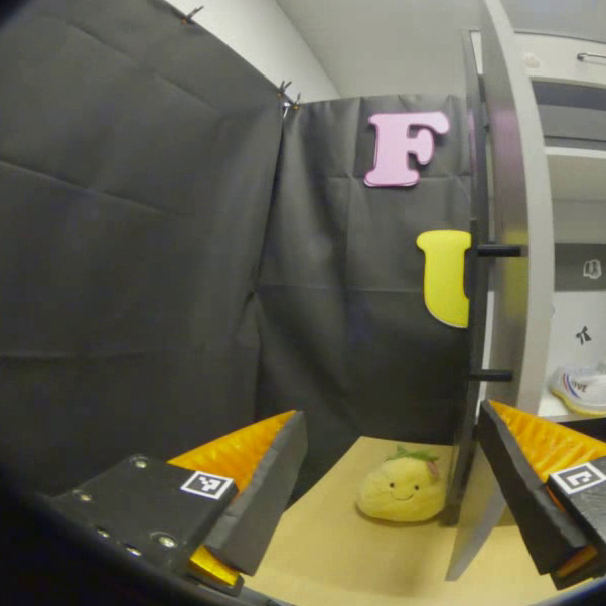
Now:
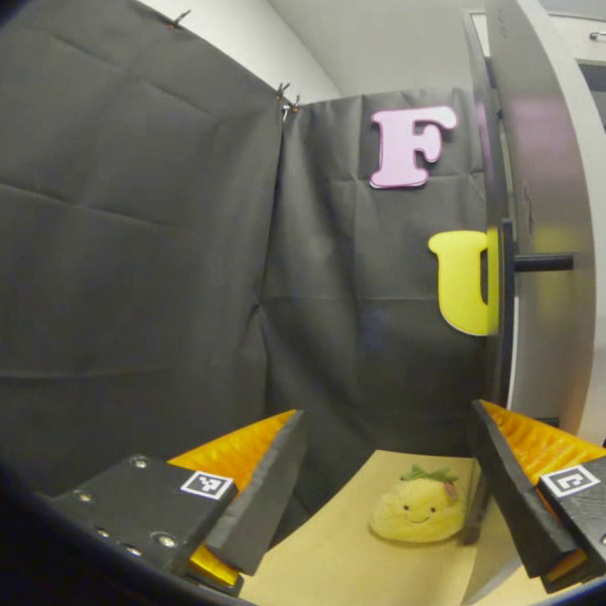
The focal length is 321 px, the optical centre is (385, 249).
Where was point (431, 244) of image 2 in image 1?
[419, 240]
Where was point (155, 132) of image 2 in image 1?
[165, 124]
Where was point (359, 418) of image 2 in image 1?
[346, 404]
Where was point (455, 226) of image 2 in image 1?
[442, 225]
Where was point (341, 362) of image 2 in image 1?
[330, 350]
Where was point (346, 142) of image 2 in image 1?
[343, 141]
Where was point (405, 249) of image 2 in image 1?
[394, 244]
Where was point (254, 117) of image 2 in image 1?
[257, 113]
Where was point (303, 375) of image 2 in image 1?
[294, 362]
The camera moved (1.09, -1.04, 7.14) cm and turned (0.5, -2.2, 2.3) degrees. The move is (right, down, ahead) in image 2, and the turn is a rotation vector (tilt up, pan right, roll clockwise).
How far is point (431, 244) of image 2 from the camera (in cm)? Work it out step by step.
Same point in image 1: (419, 240)
Lens distortion: small
Without the rotation = (419, 240) rotated by (-0.5, 2.2, -2.3) degrees = (431, 241)
Parallax in y = 241 - 244 = -3 px, too small to triangulate
Depth by eye ≈ 109.4 cm
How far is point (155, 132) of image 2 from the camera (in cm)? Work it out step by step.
Same point in image 1: (165, 124)
Lens distortion: too large to triangulate
Depth by eye ≈ 69.3 cm
